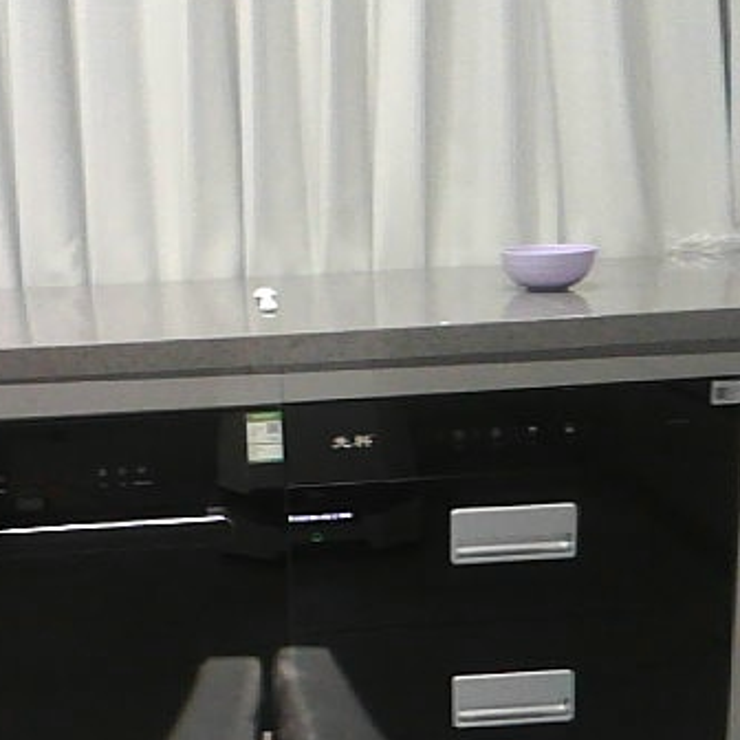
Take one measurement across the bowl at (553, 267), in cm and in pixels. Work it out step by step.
Actual span ≈ 11.6 cm
Endpoints: (503, 267), (589, 267)
Apparent span = 589 − 503 = 86 px
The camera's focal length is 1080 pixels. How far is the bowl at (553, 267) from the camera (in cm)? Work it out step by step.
Distance = focal length × actual span / apparent span = 1080 × 11.6 / 86 = 145.7 cm
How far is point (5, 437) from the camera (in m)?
1.337
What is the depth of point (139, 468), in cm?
135.9
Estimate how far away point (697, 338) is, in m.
1.343
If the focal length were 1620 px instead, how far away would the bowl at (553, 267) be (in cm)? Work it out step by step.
Distance = focal length × actual span / apparent span = 1620 × 11.6 / 86 = 218.5 cm
